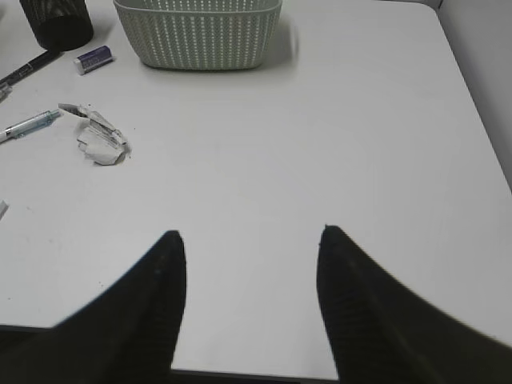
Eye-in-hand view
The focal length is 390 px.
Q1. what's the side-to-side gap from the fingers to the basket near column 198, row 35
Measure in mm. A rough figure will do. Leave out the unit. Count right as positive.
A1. -60

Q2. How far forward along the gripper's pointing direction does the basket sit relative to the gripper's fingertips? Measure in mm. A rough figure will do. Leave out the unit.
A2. 410

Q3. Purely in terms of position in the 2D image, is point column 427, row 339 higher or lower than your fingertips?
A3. lower

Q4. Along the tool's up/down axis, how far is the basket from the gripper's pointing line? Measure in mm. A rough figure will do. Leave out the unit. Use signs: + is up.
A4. 32

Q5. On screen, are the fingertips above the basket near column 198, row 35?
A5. no

